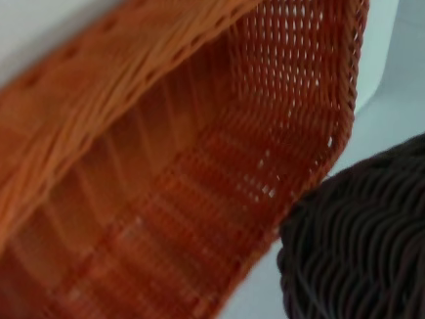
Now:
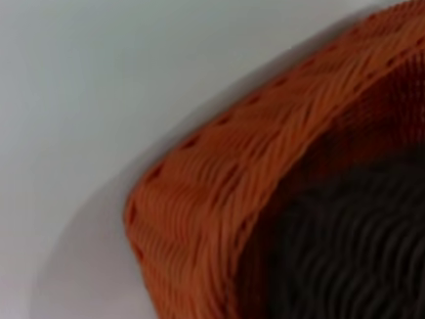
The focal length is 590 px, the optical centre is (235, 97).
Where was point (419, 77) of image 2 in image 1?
[256, 17]
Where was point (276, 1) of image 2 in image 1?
out of view
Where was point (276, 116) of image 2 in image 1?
[28, 135]
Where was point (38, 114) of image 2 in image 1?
out of view
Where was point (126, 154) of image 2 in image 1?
out of view
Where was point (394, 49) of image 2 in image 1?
[183, 39]
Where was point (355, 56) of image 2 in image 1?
[137, 46]
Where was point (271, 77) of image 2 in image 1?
[66, 39]
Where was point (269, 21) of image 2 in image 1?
out of view
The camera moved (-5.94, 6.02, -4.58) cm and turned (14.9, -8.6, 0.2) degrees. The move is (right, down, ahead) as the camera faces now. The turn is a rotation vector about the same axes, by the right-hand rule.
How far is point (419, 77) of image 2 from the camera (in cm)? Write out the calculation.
Same point in image 1: (256, 17)
Lens distortion: small
Without the rotation = (256, 17) rotated by (-14.9, 8.6, -0.2) degrees = (346, 171)
Disparity in y = 171 - 77 = 94 px
Pixels from centre = 171 - 97 = 74 px
Depth = (focal length * move down - pixels from centre * move ahead) / disparity = (590 * 6.02 - 74 * (-4.58)) / 94 = (3551.8 - (-338.92)) / 94 = 3890.72 / 94 = 41.4 cm
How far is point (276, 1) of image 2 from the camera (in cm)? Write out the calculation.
Same point in image 1: out of view, so can't triangulate
Depth by eye: about 33.3 cm
